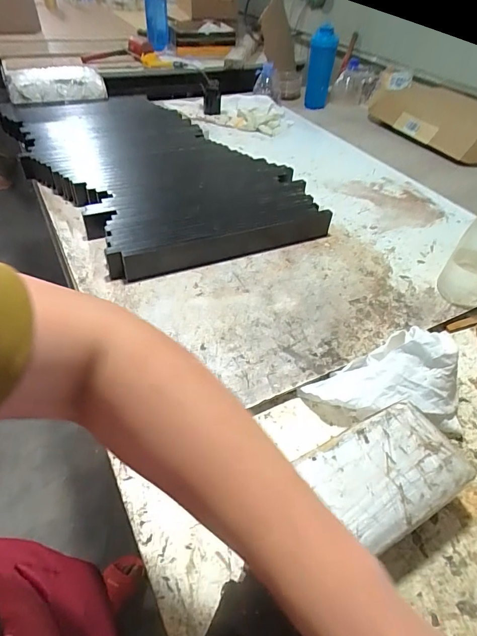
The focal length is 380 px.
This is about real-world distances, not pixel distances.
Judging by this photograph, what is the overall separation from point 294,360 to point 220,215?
1.068 feet

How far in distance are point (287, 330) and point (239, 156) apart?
522 mm

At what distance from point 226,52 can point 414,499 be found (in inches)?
93.05

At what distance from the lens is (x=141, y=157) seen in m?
0.890

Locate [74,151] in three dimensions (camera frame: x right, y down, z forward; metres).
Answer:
(-0.423, -0.429, 0.993)

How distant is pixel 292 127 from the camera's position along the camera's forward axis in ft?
3.856

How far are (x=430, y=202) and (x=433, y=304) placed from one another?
0.371 m

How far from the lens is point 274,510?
0.627 ft

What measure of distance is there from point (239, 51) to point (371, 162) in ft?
4.819

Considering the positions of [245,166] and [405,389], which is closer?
[405,389]

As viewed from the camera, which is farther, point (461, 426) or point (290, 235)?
point (290, 235)

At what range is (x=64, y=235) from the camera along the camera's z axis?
723mm

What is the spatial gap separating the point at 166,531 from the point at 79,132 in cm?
101.8

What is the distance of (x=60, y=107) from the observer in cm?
110.6

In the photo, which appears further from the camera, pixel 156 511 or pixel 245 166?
pixel 245 166

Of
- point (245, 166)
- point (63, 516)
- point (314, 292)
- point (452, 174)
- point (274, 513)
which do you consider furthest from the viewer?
point (63, 516)

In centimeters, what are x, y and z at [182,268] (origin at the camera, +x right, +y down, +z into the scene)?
(-9.4, -8.4, 64.9)

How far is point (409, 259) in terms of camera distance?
0.722 meters

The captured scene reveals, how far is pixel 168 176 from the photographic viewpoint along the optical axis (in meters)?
0.813

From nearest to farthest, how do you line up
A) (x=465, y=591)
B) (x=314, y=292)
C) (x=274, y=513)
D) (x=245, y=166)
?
(x=274, y=513), (x=465, y=591), (x=314, y=292), (x=245, y=166)

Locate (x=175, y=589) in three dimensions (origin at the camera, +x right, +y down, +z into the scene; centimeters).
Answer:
(-5.6, 24.2, 34.3)

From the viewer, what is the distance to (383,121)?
1.264m

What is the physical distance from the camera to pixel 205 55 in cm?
192.6
